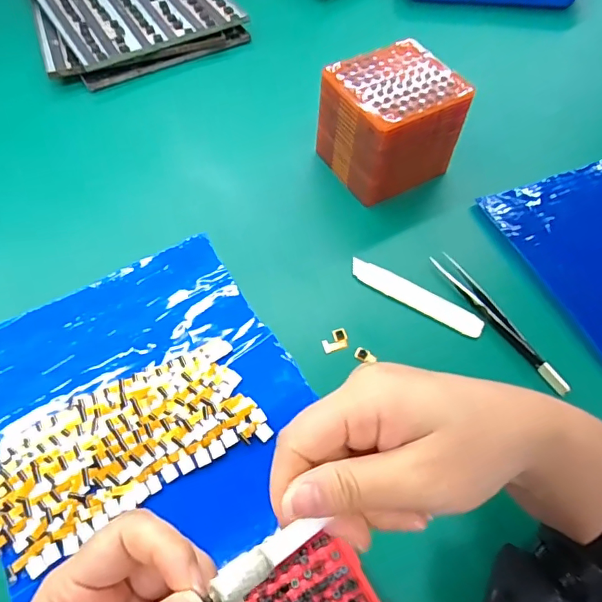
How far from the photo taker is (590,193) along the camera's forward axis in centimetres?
40.3

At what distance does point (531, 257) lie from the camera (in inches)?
14.52

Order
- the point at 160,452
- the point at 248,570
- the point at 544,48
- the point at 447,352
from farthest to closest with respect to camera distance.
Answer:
the point at 544,48 → the point at 447,352 → the point at 160,452 → the point at 248,570

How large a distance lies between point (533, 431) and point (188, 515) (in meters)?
0.191

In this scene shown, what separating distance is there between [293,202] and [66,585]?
1.072ft

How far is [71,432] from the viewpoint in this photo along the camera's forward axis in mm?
300

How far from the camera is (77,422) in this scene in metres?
0.303

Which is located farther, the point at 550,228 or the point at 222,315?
the point at 550,228

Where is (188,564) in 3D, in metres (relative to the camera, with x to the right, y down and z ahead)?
(-0.039, 0.092, 0.170)

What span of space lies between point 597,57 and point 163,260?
20.85 inches

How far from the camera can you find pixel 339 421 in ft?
0.615

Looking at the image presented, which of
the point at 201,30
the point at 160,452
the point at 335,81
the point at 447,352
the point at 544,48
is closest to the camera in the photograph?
the point at 160,452

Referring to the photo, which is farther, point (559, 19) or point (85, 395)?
point (559, 19)

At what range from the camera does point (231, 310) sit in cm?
34.8

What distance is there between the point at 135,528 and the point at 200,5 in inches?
21.19

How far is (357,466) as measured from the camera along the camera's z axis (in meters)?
0.182

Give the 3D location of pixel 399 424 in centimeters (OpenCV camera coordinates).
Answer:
(3.7, 4.6, 18.3)

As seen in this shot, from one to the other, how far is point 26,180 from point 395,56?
0.360m

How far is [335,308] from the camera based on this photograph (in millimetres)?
352

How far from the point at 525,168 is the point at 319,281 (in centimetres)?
34.2

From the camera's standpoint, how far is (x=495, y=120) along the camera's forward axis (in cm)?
56.7

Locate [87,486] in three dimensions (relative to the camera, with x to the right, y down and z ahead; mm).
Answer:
(-124, 108, 283)

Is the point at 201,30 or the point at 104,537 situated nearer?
the point at 104,537
